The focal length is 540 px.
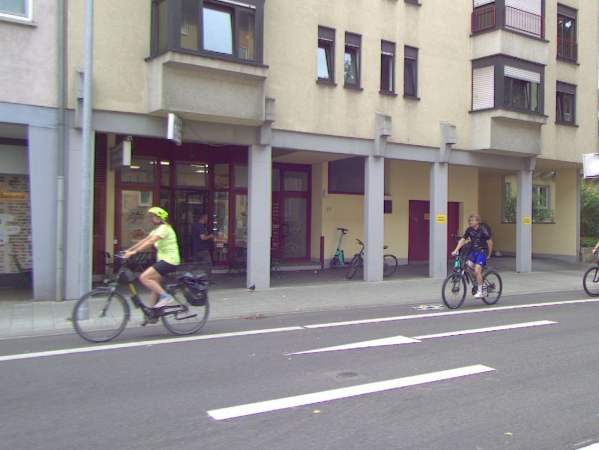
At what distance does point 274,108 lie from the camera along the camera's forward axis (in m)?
13.3

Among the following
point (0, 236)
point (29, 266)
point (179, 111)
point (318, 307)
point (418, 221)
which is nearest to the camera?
point (318, 307)

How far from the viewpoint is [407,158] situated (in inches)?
717

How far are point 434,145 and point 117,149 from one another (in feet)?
28.4

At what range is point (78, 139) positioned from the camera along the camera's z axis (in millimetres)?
11538

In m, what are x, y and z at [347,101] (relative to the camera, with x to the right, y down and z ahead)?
(1.30, -3.14, 14.23)

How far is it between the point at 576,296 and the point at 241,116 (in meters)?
8.37

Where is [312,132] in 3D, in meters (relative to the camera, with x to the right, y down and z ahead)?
(0.36, -2.28, 13.88)

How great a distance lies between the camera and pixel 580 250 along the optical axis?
66.3ft

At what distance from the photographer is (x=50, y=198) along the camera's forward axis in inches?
447

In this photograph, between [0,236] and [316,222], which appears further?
[316,222]

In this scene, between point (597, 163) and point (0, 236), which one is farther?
point (597, 163)

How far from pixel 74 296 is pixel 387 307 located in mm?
5360

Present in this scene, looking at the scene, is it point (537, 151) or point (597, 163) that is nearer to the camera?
point (597, 163)

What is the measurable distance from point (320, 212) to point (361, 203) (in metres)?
1.59

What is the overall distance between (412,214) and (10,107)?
40.4ft

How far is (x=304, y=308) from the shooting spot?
32.6ft

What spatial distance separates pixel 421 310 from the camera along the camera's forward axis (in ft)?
30.7

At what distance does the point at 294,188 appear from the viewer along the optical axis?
17.8 metres

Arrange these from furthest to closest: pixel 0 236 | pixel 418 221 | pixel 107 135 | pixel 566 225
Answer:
pixel 566 225 > pixel 418 221 > pixel 107 135 > pixel 0 236

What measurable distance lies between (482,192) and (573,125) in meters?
6.55

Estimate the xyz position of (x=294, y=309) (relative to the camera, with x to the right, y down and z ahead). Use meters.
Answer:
(-0.08, 1.46, 9.79)

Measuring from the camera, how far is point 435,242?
15.7 m
